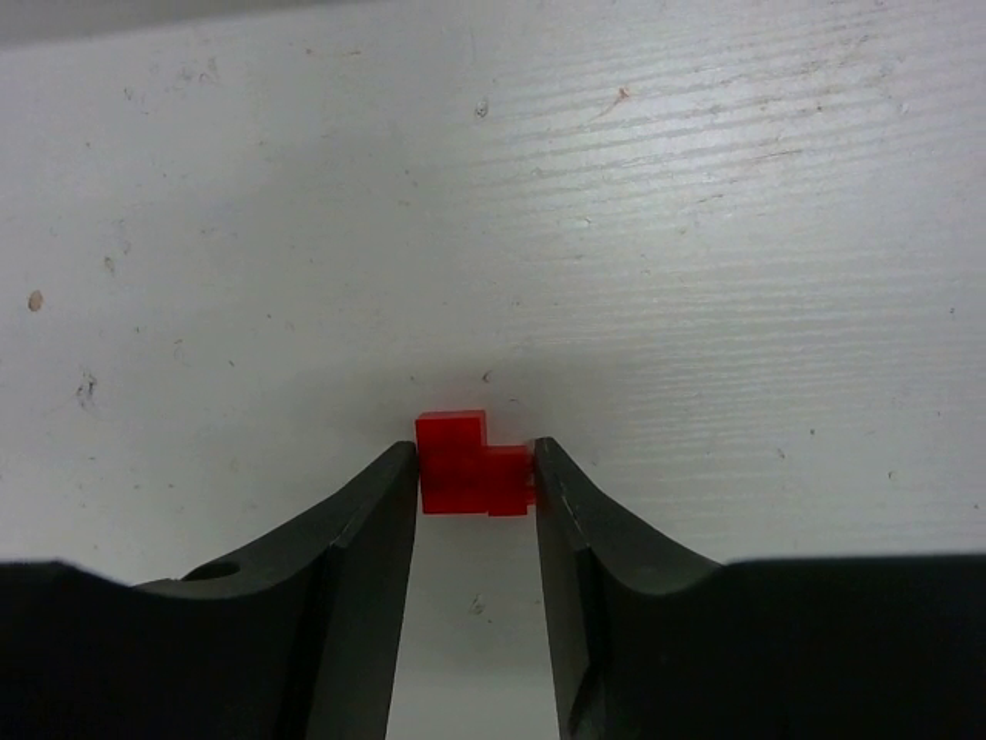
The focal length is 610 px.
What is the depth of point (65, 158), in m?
0.16
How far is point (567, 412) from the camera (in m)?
0.15
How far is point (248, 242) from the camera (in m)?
0.15
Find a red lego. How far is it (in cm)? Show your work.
Location: (470, 477)
Endpoints: (473, 410), (477, 512)
Size in the image = √((477 - 473)² + (512 - 410)²) = 102 px
Real size ≈ 2.5 cm
Distance = focal length × real size / size in the image = 610 × 2.5 / 102 = 15.0 cm
